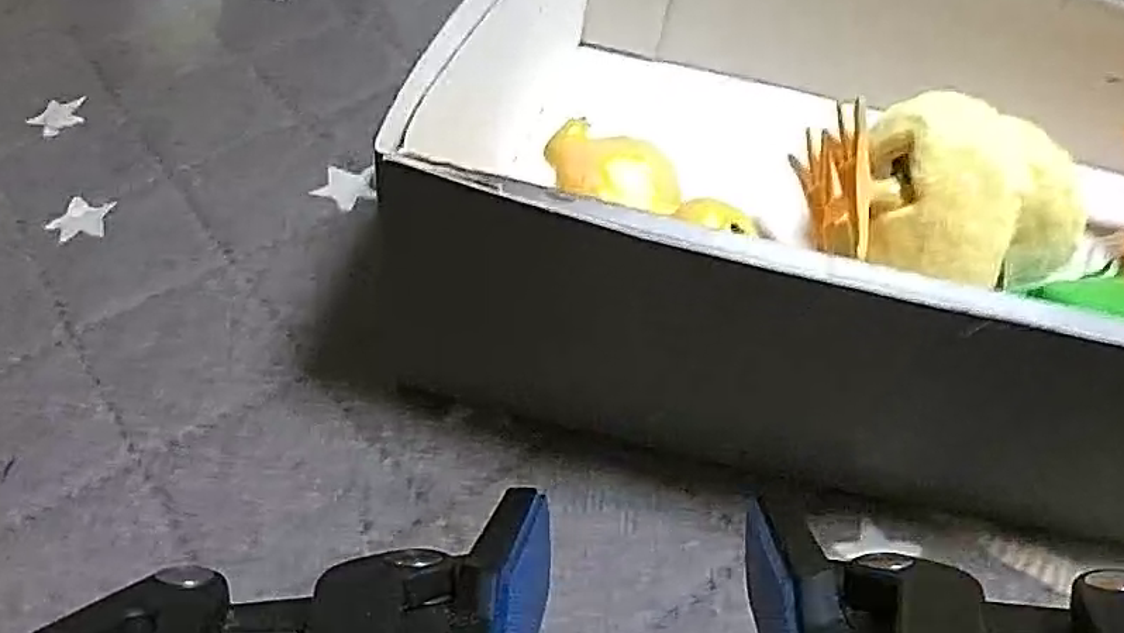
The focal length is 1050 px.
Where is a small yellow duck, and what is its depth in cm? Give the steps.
Location: (621, 171)
Edge pixels: (547, 145), (679, 192)
Span in pixels = sqrt((679 - 547)^2 + (192 - 145)^2) = 140 px
Real span ≈ 3.8 cm
Distance from the camera = focal length * real span / span in pixels = 1050 * 3.8 / 140 = 28.5 cm
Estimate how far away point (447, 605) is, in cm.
11.2
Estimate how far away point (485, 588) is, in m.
0.11
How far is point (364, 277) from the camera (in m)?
0.29
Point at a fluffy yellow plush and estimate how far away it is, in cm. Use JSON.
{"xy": [973, 191], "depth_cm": 27.5}
